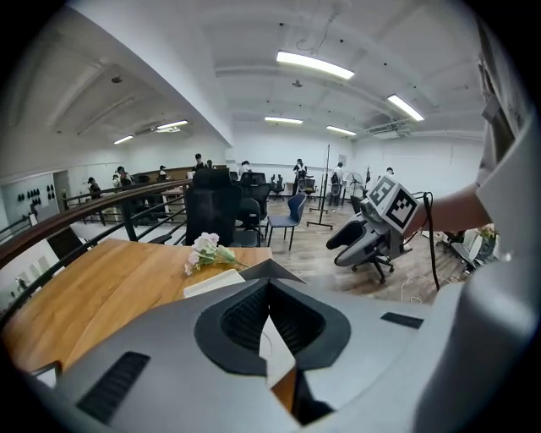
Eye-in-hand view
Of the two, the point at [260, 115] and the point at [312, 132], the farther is the point at [312, 132].
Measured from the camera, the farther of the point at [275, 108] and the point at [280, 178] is the point at [280, 178].
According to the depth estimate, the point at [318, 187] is 5.17 metres from the camera.
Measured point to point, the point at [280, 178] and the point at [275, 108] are 2.56 metres apart.
